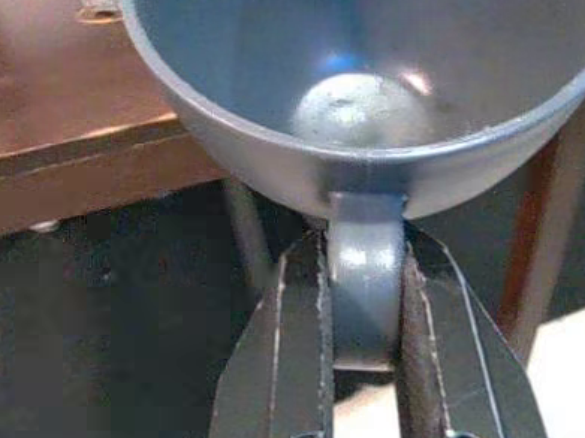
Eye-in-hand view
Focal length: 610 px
camera proximity the spot at pixel (317, 33) vs the spot at pixel (289, 183): the spot at pixel (289, 183)
the spot at pixel (264, 138) distance from lens: 9 cm
shallower of the spot at pixel (412, 9) and the spot at pixel (346, 356): the spot at pixel (346, 356)
the spot at pixel (90, 195) z-depth: 40 cm
